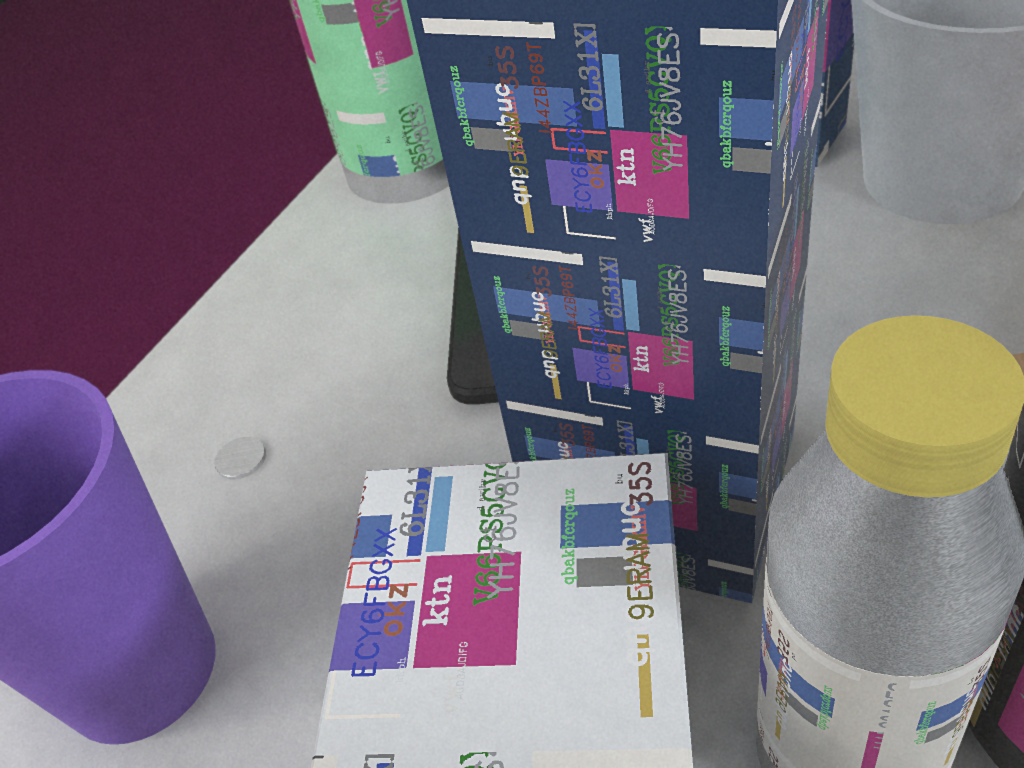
The estimated distance from the bottle at (892, 553) to the cup at (89, 570) is 182 millimetres.
Of the bottle at (892, 553) and the cup at (89, 570), the one with the larger depth is the cup.
The range from the camera to pixel (401, 648) is 219 millimetres.
From the lens, pixel (563, 409) is about 264 millimetres away.
The range from the camera to the coin at (240, 458) is 369 millimetres.
Out of pixel (688, 245) and pixel (20, 201), the one further from the camera is pixel (20, 201).
A string stretched from the coin at (240, 458) to pixel (401, 648) would measure 171 millimetres.
